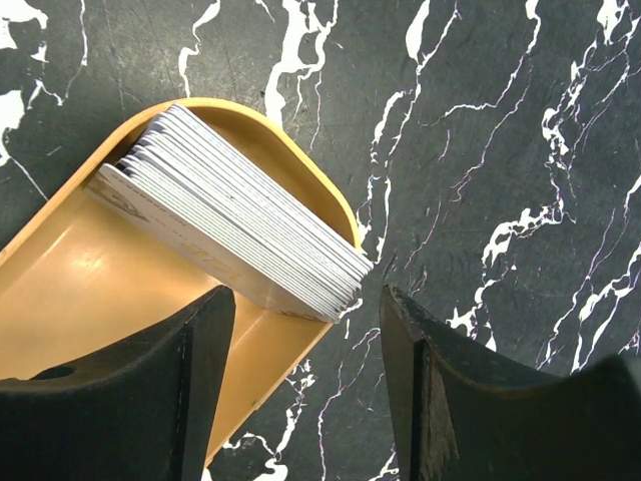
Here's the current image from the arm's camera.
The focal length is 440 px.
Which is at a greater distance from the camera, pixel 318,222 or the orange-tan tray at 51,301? The orange-tan tray at 51,301, it's more distant.
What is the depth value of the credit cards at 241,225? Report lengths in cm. 12.9 cm.
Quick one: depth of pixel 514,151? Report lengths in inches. The depth is 9.4 in.
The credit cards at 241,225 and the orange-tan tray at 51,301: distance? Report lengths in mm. About 93 mm apart.
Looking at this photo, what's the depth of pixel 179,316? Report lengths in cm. Looks like 11.2 cm.
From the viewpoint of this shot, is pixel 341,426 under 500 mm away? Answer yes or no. Yes
